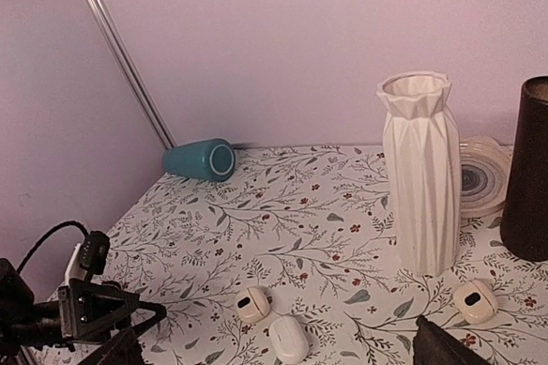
1. Please determine the vector pointing from the gripper's fingertips to the white vase, with components in inches along the camera axes (x right, y down, z forward).
(5.0, -3.5, 6.4)
